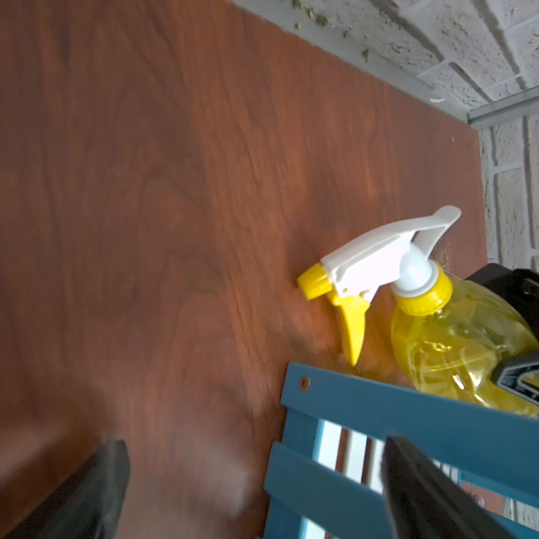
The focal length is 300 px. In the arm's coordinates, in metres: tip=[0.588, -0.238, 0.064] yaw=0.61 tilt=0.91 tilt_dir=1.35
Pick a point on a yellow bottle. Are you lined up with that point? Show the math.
Yellow bottle: at (458, 328)
Spot straight below the gripper: (186, 414)
Error right in the image ~ 0.162 m
Error up in the image ~ 0.029 m
Image right, in the arm's axes = (cos(yaw), sin(yaw)) = (cos(0.61), sin(0.61)) = (0.820, 0.573)
Image up, in the arm's axes = (-sin(yaw), cos(yaw)) = (-0.573, 0.820)
Move = error right * image right + error up * image up = 0.162 * (0.820, 0.573) + 0.029 * (-0.573, 0.820) = (0.116, 0.117) m
Target = tip + move = (0.588, -0.238) + (0.116, 0.117) = (0.704, -0.121) m
Distance to move = sqrt(0.116**2 + 0.117**2) = 0.165 m
Lined up (within 0.02 m)? 0.165 >= 0.02, so no
